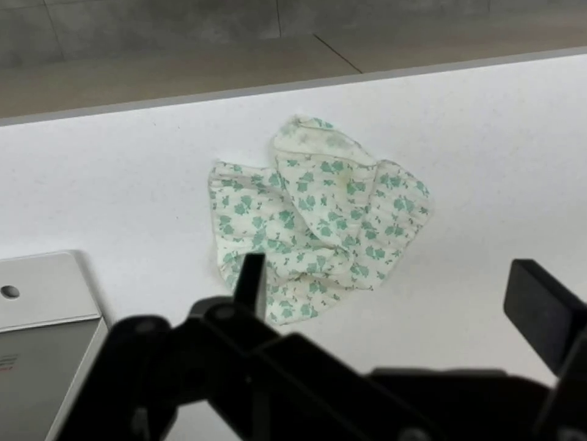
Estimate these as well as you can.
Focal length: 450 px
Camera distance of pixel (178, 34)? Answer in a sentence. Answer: It's 1.081 m away.
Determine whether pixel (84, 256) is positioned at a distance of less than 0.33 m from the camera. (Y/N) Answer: N
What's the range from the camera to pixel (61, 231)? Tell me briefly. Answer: 0.532 m, roughly.
